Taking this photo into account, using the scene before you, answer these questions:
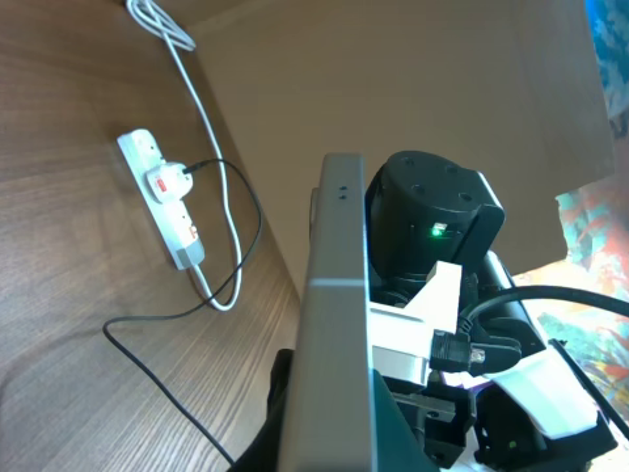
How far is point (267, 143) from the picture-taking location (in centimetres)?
96.8

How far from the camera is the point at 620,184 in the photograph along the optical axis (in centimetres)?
222.8

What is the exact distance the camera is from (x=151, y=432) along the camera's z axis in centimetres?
48.1

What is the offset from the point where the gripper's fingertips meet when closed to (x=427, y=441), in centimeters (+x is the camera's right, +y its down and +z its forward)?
(5.3, 7.2, 12.0)

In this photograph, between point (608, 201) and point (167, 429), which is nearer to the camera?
point (167, 429)

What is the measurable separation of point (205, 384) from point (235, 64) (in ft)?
2.174

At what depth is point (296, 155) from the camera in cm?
96.6

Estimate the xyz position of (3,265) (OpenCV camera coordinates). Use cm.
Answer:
(-27.0, 2.6, 38.5)

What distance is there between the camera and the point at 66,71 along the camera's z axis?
21.11 inches

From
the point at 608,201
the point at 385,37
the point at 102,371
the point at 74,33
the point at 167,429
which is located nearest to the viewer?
the point at 102,371

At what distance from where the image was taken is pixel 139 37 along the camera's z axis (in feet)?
2.384

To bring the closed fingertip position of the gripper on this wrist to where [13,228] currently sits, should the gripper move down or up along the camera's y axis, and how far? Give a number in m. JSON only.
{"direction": "up", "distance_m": 0.040}

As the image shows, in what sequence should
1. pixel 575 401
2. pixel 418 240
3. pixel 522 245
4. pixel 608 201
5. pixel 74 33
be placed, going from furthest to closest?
pixel 608 201 → pixel 522 245 → pixel 74 33 → pixel 575 401 → pixel 418 240

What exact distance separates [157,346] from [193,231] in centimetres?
18.3

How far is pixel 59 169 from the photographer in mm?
478

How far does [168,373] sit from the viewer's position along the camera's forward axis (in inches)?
21.20

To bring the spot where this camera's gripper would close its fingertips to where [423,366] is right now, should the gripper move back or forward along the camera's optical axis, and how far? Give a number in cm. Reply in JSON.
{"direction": "forward", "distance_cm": 5.3}

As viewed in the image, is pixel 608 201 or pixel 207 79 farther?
pixel 608 201

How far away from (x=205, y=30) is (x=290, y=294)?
61.1 cm

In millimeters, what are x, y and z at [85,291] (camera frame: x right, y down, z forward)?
(-239, 59, 460)

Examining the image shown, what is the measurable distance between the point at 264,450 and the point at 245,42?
96.9 centimetres

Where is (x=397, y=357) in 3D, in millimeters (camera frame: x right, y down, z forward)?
(29, 42, 147)

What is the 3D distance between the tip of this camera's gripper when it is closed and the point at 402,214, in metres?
0.133

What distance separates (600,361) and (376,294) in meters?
3.008

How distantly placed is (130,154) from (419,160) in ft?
1.557

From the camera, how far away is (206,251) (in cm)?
71.5
